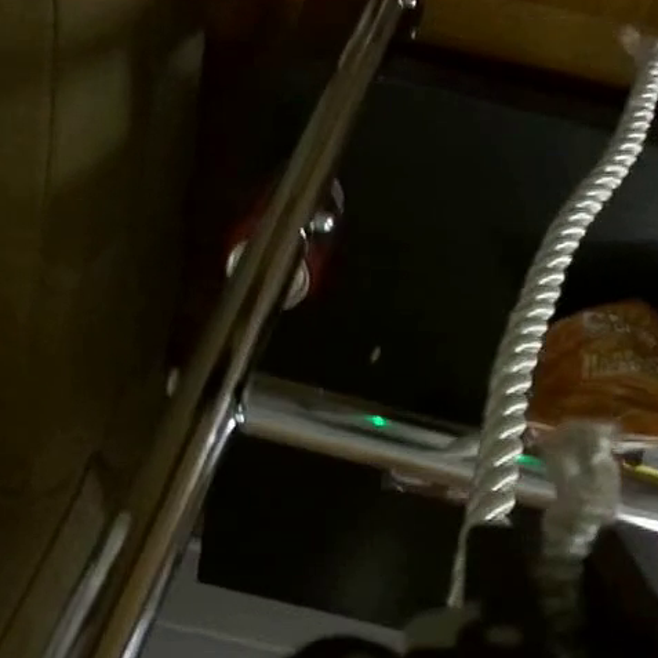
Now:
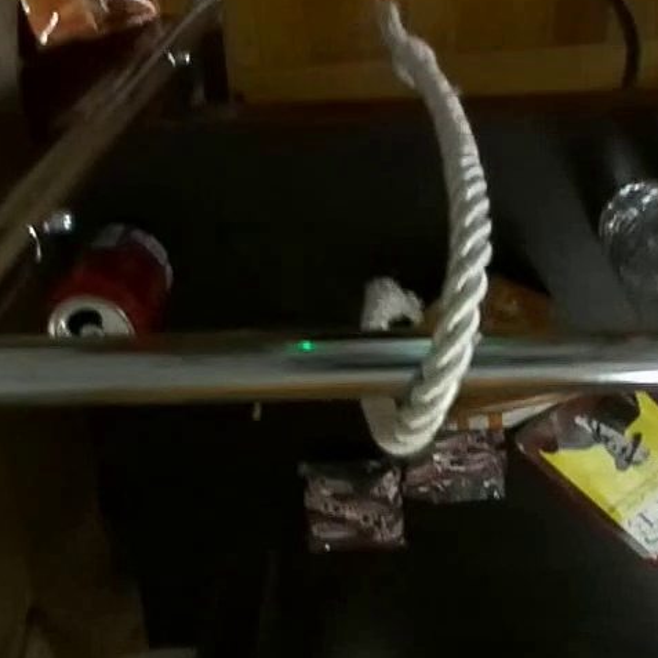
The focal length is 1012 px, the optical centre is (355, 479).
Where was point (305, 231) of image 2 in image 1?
[479, 207]
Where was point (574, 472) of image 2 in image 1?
hidden
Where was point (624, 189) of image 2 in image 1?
out of view
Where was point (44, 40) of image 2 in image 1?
out of view
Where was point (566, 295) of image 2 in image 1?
out of view
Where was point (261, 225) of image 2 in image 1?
[440, 191]
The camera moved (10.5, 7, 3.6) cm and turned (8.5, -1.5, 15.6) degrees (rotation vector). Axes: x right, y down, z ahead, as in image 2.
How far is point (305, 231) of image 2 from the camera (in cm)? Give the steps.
Match in image 1: (479, 207)
Lens distortion: small
Corrected for the turn = (479, 207) rotated by (-8.5, 1.5, -15.6) degrees = (446, 335)
Disparity in x = 446 - 305 = 141 px
Pixels from centre = 446 - 355 = 91 px
Depth = (focal length × move right - pixels from centre × move ahead) / disparity = (1012 × 10.5 - 91 × 3.6) / 141 = (10626 - 327.6) / 141 = 10298.4 / 141 = 73.0 cm
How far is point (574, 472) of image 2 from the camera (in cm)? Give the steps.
Match in image 1: hidden, so can't triangulate
Depth ≈ 81.9 cm
